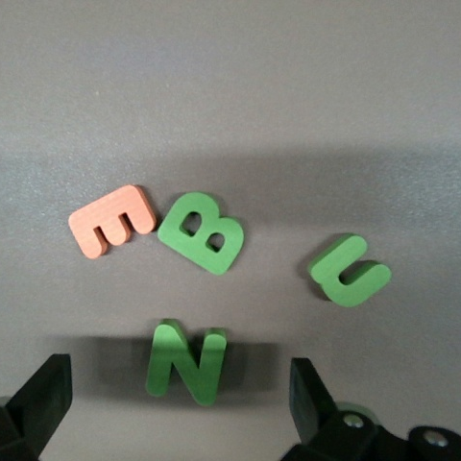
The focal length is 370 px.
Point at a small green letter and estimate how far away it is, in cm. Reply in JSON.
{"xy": [170, 351], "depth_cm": 15.2}
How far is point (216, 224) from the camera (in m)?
0.14
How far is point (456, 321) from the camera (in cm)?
15.0
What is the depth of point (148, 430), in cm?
16.5
